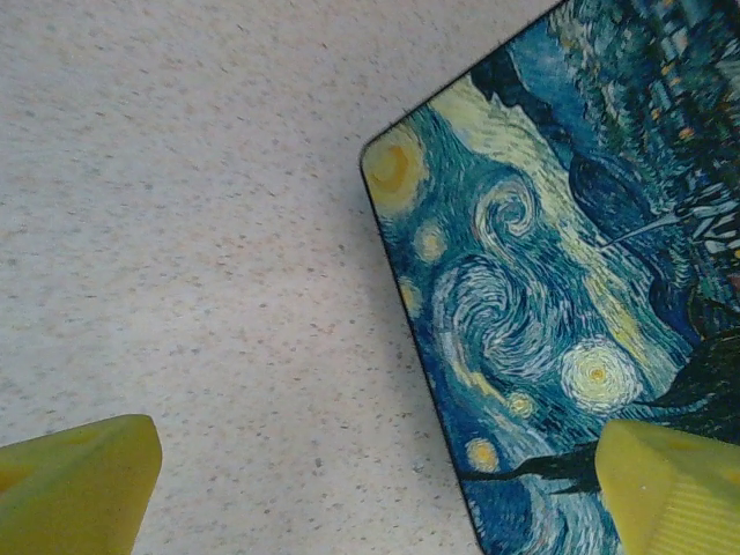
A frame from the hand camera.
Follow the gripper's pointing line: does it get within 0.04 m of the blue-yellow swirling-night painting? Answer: No
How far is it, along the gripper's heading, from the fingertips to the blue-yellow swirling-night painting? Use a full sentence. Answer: The axial distance from the jaws to the blue-yellow swirling-night painting is 0.125 m.
